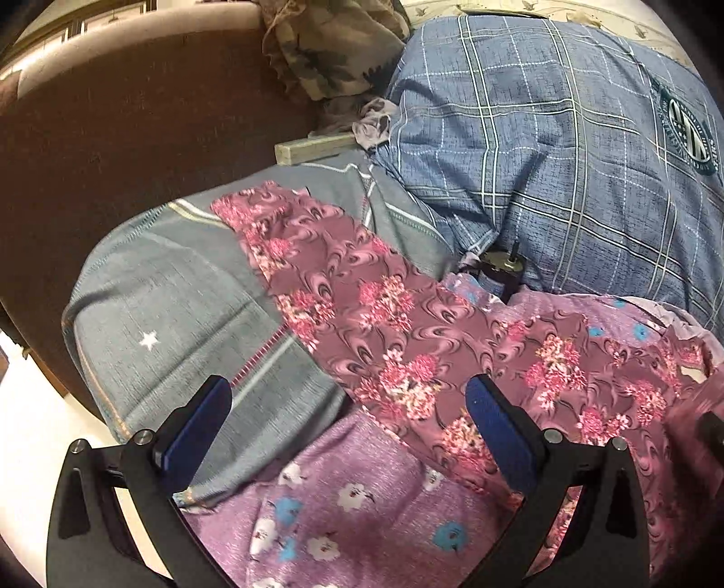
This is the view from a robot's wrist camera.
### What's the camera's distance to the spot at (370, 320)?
Roughly 246 millimetres from the viewpoint.

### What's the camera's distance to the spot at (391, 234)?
Roughly 314 millimetres from the viewpoint.

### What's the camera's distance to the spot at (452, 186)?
Roughly 352 millimetres from the viewpoint.

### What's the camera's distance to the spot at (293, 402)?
Roughly 194 millimetres from the viewpoint.

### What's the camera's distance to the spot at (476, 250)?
Roughly 350 millimetres from the viewpoint.

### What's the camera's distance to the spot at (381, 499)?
Roughly 144 millimetres from the viewpoint.

